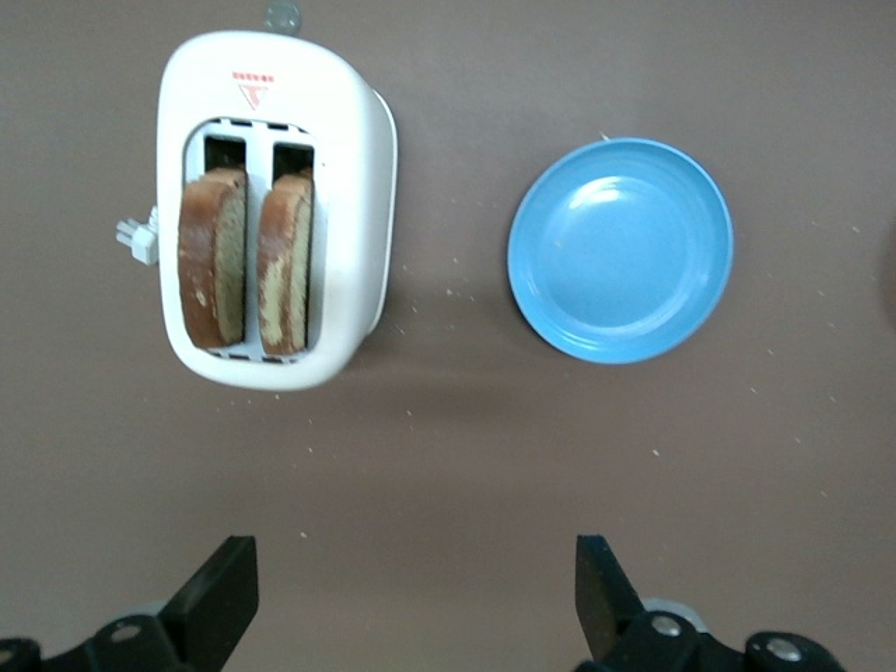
Q: Tell me the x, y and z of the slice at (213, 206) as seen from the camera, in m, with x forward, y right, z up.
A: [0.288, -0.128, 0.072]
